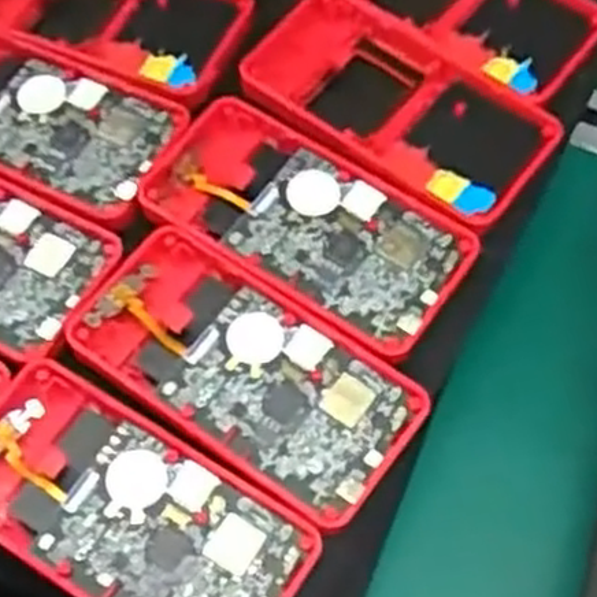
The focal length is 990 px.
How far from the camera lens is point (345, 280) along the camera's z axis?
36.8cm

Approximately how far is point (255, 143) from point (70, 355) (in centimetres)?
12.1

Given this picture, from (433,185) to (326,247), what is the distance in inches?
2.05

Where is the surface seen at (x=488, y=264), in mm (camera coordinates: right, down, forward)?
(75, -13, 397)

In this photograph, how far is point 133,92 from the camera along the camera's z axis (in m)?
0.41

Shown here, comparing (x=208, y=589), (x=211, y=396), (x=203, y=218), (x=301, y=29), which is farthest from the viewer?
(x=301, y=29)

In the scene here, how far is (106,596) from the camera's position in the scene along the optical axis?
31.0 cm

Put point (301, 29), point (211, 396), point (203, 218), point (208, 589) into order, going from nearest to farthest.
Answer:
point (208, 589), point (211, 396), point (203, 218), point (301, 29)

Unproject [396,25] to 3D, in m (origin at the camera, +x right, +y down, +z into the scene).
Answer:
(0.041, -0.114, 0.428)

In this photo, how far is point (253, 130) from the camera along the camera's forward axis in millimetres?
404

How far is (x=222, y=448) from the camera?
333mm

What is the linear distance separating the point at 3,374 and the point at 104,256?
5.9 cm

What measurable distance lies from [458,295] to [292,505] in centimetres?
10.5

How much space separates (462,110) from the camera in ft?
1.33

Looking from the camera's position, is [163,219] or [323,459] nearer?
[323,459]

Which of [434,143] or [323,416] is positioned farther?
[434,143]

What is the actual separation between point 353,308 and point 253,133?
0.298 feet

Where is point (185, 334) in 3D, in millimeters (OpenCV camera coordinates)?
(-41, 13, 356)

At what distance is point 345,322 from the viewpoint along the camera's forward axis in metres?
0.36

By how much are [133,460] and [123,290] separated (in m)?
0.06

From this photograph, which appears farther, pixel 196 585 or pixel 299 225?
pixel 299 225

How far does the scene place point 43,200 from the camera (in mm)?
388

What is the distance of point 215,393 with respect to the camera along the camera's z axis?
34.5 centimetres
